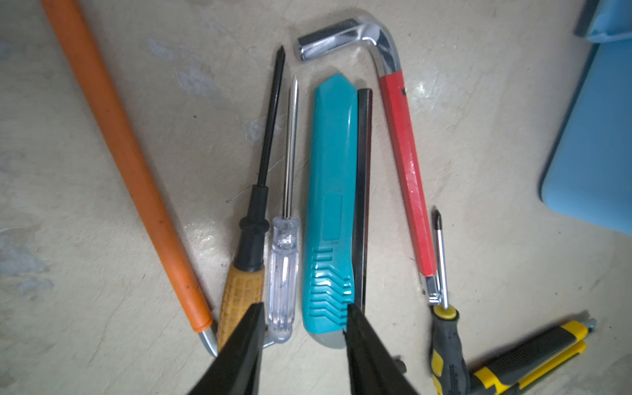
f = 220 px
Query: Length of the teal utility knife (longest side)?
Result: 15.3 centimetres
Query: Find the true width of the teal utility knife.
Result: 2.7 centimetres
Query: Tell me the distance from the viewpoint to the wooden-handled screwdriver located at (247, 273).
Result: 11.7 centimetres
